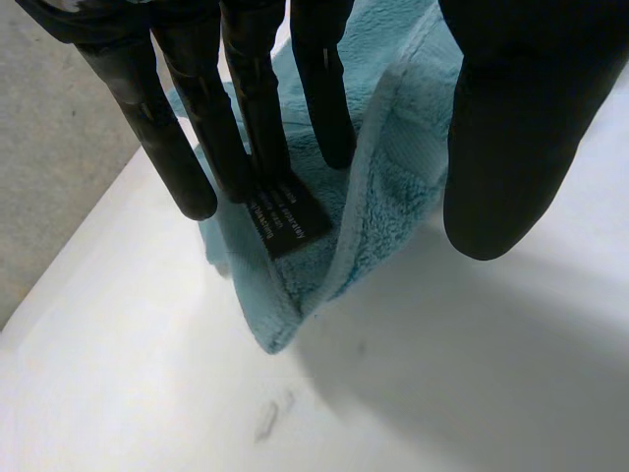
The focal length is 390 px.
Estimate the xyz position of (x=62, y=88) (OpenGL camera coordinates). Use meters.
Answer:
(-0.365, 0.218, -0.552)

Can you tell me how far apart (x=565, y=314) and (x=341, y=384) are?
0.13m

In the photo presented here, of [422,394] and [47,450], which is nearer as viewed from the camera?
[422,394]

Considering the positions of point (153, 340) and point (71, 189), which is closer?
point (153, 340)

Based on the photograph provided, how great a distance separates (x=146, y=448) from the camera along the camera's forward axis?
25.9cm

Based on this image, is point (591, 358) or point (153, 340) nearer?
point (591, 358)

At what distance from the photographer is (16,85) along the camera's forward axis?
0.52 m

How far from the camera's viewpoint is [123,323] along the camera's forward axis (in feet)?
1.13

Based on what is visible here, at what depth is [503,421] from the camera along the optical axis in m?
0.18

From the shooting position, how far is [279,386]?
23.9 centimetres

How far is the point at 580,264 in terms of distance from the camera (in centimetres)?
20.8

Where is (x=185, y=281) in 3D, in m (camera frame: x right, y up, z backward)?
(-0.111, -0.036, -0.328)

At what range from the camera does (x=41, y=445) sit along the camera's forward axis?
318mm

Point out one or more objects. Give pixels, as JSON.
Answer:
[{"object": "black label", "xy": [286, 219]}]

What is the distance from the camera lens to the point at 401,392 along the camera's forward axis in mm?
208

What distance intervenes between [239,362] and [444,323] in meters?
0.14

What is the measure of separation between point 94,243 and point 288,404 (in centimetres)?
40.3

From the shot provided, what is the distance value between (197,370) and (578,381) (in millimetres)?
230
